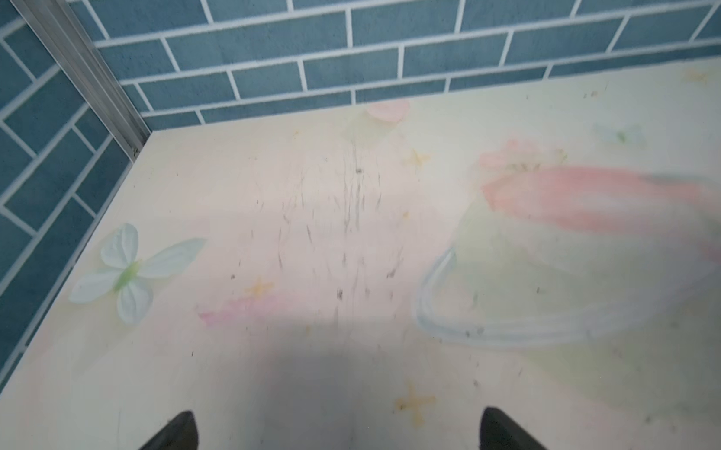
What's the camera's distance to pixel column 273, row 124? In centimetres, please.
Approximately 36.2 cm.
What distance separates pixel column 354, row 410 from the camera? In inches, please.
It's 6.5 in away.
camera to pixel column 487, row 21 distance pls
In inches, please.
Around 14.0 in.
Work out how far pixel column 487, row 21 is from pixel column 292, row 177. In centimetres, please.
That's roughly 27.6 cm.
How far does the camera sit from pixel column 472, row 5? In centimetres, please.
Somewhere near 34.5 cm.
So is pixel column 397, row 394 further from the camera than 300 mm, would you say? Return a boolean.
False
